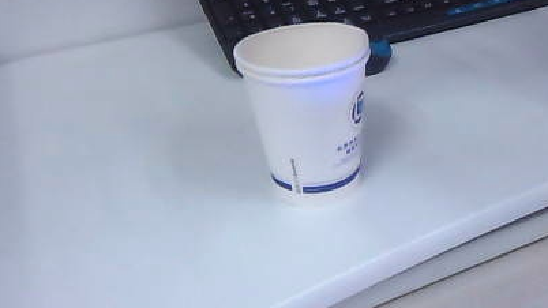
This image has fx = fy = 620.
Q: Find the true width of the cup at (304, 111).
A: 61 millimetres.
Q: What's the camera depth reading for the cup at (304, 111)?
A: 323 millimetres.
Q: how big is the cup at (304, 111) lengthwise
A: 96 millimetres.
Q: What's the distance between the table at (134, 229) and the cup at (304, 111)?
A: 128 millimetres.
